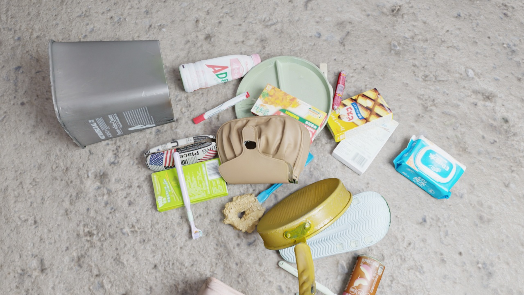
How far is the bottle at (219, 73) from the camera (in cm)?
91.4
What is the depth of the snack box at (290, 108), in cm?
84.7
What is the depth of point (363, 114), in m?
0.855
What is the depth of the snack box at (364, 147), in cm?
88.0
